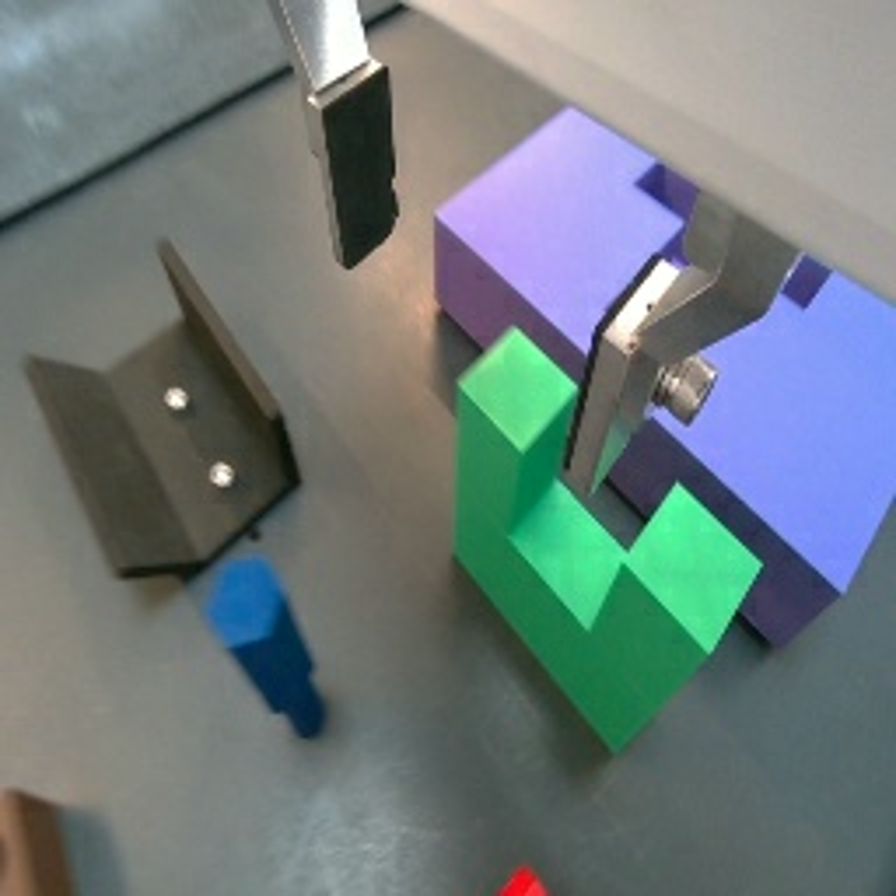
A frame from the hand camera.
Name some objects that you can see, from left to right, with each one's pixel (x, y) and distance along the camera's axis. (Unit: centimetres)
1. black angled bracket: [176, 449]; 29.2 cm
2. blue hexagonal peg: [250, 614]; 15.4 cm
3. green U-shaped block: [621, 631]; 18.1 cm
4. purple block: [792, 439]; 23.5 cm

